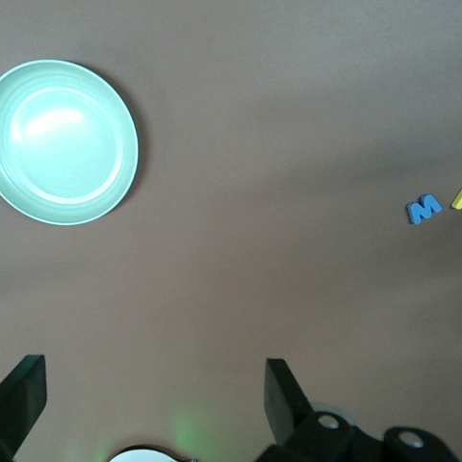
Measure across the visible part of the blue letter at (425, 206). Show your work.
Actual span ≈ 4.0 cm
Opposite edges: (409, 216), (436, 200)
Span in the image = √((436 - 409)² + (216 - 200)²) = 31 px
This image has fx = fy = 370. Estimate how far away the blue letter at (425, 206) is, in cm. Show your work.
Depth = focal length · actual span / span in the image = 370 · 4.0 / 31 = 47.7 cm
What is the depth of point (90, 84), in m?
0.443
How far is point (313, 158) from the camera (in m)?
0.486
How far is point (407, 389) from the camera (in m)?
0.618
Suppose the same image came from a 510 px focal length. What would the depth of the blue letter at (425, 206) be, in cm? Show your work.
Depth = focal length · actual span / span in the image = 510 · 4.0 / 31 = 65.8 cm
